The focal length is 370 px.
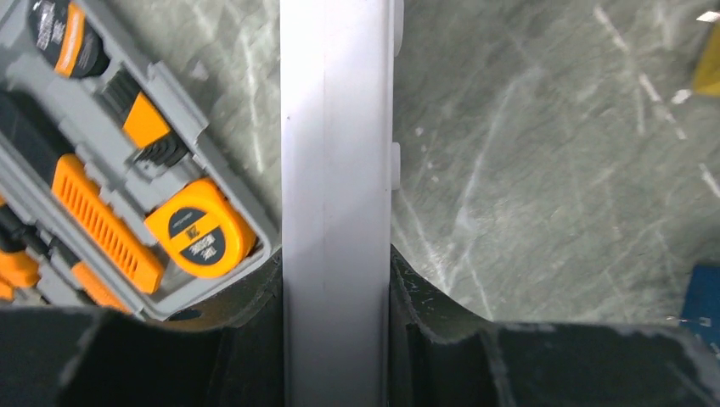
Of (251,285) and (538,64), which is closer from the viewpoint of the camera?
(251,285)

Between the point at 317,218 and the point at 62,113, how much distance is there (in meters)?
0.23

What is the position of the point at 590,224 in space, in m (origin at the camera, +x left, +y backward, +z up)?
(-0.132, -0.207, -0.011)

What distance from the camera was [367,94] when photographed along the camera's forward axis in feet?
0.32

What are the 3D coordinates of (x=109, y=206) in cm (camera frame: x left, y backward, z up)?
(16.8, -24.5, 0.0)

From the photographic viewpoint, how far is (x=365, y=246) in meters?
0.10

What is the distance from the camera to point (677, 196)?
0.634ft

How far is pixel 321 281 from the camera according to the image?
0.340ft

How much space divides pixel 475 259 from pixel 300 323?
15.1cm

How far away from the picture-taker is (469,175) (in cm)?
21.0

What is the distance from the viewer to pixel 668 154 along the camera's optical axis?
0.616ft

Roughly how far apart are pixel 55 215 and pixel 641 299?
0.38 m

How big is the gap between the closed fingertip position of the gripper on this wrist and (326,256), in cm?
4.7

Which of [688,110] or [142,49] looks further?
[142,49]

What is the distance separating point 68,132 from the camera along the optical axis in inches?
9.47

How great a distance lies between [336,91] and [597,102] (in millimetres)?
157

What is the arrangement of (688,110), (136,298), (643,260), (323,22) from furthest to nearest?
1. (136,298)
2. (643,260)
3. (688,110)
4. (323,22)

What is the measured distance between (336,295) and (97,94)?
0.701 feet

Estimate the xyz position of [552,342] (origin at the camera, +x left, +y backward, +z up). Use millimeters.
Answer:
(-17, -33, -12)

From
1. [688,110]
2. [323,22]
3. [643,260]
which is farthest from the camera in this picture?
[643,260]

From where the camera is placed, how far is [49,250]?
272 millimetres

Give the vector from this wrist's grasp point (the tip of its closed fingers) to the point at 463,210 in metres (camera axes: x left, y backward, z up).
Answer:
(-0.068, -0.069, 0.015)

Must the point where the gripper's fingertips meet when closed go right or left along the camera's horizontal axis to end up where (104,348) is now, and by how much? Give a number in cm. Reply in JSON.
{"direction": "left", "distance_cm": 2.1}

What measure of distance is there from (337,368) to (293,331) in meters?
0.02

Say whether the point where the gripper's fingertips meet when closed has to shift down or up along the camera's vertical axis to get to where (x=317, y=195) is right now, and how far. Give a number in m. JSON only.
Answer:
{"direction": "up", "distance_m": 0.020}

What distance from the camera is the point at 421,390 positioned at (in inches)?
2.31

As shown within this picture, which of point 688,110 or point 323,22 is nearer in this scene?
point 323,22
